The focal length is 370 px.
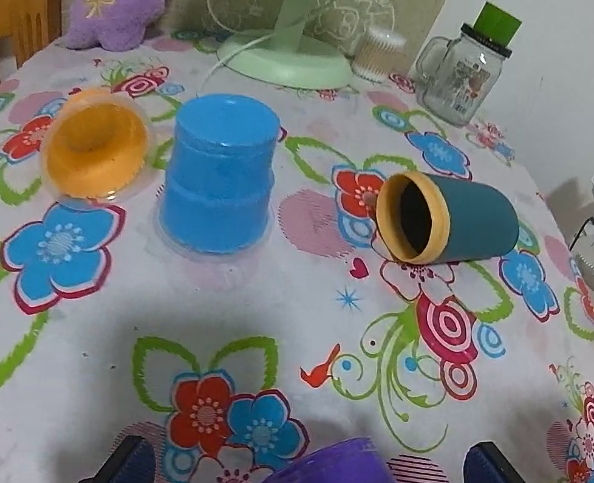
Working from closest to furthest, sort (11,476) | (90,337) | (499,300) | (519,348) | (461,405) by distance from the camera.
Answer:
1. (11,476)
2. (90,337)
3. (461,405)
4. (519,348)
5. (499,300)

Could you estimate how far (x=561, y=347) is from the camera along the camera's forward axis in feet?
0.84

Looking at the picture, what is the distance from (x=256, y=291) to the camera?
0.706ft

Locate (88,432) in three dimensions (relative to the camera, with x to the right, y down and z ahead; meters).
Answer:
(-0.101, 0.084, 0.140)

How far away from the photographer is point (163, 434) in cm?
14.9

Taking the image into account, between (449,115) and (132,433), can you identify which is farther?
(449,115)

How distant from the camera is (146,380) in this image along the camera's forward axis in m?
0.17

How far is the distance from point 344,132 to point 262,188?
194 mm

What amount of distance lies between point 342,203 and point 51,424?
244 millimetres

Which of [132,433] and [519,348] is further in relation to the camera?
[519,348]

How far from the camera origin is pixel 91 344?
16.9 centimetres

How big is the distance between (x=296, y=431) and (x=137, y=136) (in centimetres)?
21.6

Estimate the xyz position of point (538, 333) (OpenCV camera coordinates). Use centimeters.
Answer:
(20.2, 6.5, 25.9)

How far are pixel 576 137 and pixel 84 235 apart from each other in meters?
0.85

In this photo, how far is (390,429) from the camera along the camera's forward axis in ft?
0.58

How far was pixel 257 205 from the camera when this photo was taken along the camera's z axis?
207 mm

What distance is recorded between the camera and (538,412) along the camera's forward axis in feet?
0.68

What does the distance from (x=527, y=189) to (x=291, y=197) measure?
0.34 meters

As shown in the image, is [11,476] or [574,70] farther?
[574,70]

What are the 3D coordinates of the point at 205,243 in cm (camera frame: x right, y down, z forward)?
(-5.2, 0.0, 20.9)

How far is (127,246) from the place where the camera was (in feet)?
0.70

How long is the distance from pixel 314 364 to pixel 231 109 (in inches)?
5.67

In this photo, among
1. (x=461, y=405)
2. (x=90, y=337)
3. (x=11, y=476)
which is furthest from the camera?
(x=461, y=405)
